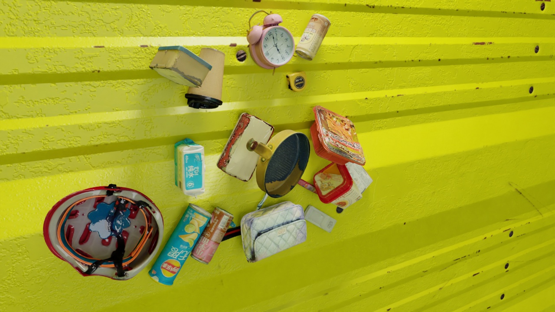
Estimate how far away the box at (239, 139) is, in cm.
105.1
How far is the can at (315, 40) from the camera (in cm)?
110.2
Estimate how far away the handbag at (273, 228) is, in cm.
114.3
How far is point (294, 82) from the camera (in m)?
1.11
